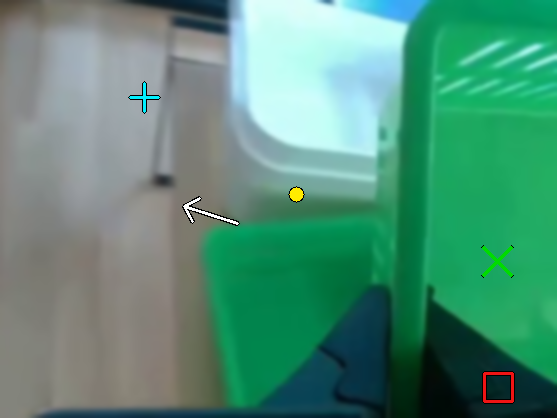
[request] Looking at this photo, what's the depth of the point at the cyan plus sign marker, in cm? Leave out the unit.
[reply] 53.5
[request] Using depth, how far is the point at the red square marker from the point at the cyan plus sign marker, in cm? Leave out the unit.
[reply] 52.2
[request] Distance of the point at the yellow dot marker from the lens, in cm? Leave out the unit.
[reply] 27.1
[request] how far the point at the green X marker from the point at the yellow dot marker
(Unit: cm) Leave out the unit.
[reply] 12.6
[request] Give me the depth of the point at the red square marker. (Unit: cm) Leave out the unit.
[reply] 5.9
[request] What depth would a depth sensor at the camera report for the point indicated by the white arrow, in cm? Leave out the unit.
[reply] 48.8
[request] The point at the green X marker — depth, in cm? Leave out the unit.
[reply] 17.0
